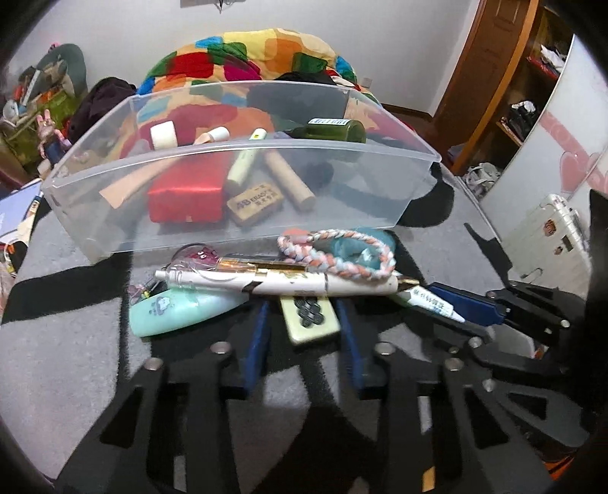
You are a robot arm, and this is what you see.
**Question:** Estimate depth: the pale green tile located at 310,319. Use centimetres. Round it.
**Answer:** Close to 11 centimetres.

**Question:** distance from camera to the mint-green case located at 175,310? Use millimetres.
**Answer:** Estimated at 103 millimetres.

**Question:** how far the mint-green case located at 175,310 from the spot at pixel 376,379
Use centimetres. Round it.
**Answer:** It's about 10 centimetres.

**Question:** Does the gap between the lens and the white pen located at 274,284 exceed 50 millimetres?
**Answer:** yep

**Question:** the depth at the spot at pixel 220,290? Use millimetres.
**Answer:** Approximately 111 millimetres.

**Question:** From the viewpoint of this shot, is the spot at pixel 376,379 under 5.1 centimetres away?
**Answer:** nope

